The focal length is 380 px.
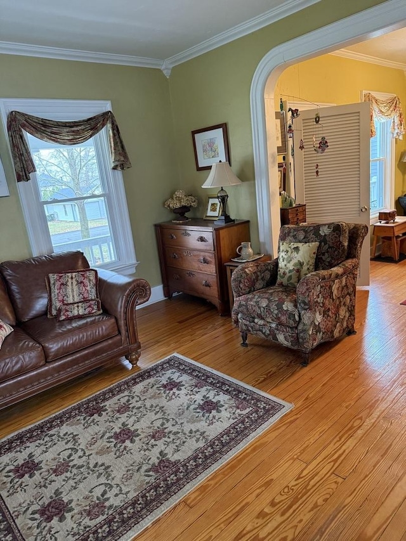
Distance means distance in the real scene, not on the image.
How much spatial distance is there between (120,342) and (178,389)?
62 cm

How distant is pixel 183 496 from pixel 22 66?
361 cm

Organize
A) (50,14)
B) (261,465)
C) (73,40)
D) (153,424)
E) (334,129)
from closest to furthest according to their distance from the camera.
1. (261,465)
2. (153,424)
3. (50,14)
4. (73,40)
5. (334,129)

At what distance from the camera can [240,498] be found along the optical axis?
5.73ft

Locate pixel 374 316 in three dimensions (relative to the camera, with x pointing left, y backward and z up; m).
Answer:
(-1.59, -3.51, -0.42)

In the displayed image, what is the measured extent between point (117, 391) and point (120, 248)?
187 centimetres

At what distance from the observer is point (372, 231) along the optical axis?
5426 mm

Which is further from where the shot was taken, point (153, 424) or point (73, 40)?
point (73, 40)

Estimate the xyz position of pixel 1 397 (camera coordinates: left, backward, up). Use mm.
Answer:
(1315, -2465, -833)

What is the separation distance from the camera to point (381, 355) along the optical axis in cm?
281

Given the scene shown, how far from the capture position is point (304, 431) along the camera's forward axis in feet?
6.96

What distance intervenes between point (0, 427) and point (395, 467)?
2346 mm

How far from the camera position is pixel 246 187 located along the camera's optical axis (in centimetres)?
388

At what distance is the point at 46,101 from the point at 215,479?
3.42m

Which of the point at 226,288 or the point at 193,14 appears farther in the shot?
the point at 226,288

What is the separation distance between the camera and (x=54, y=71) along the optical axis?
3.54 metres

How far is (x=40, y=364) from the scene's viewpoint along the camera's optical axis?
259cm

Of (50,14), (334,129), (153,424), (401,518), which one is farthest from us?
(334,129)

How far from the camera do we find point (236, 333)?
3.48 metres

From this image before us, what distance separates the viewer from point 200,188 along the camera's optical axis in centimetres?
441

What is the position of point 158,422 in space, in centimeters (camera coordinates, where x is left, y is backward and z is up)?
(27, -233, -94)

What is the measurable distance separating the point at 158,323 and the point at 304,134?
2.59 metres

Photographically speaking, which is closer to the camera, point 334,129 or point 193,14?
point 193,14
